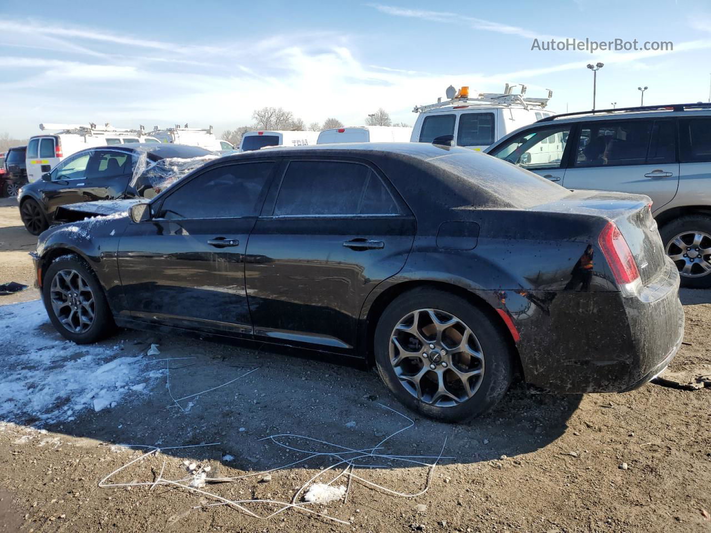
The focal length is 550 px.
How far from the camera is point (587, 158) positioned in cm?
620

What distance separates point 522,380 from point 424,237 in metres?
1.00

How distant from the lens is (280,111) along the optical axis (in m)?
57.2

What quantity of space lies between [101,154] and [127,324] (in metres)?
6.68

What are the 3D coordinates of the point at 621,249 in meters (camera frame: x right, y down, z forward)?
(1.35, -0.09, 2.82)

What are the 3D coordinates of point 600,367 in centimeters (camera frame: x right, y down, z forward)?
(124, 51, 280)

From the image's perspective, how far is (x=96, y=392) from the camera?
3867 mm

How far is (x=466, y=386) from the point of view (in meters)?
3.08

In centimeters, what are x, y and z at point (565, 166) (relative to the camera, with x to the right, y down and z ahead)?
(239, -114, 629)

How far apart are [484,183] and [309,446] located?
1821mm

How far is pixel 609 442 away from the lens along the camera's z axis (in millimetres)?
2963

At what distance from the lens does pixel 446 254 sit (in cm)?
304

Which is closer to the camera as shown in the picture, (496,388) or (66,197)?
(496,388)

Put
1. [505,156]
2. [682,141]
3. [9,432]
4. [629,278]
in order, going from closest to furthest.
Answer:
[629,278]
[9,432]
[682,141]
[505,156]

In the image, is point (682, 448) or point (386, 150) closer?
point (682, 448)

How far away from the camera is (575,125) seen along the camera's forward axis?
6.26 m

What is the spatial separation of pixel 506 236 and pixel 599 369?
0.82m

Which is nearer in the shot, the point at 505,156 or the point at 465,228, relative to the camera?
the point at 465,228

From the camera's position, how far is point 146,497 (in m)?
2.71

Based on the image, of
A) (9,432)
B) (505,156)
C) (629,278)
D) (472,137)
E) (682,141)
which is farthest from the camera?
(472,137)

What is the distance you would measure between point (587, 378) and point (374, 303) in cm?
123

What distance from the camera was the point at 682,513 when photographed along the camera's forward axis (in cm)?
238

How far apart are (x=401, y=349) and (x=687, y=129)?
14.7 feet
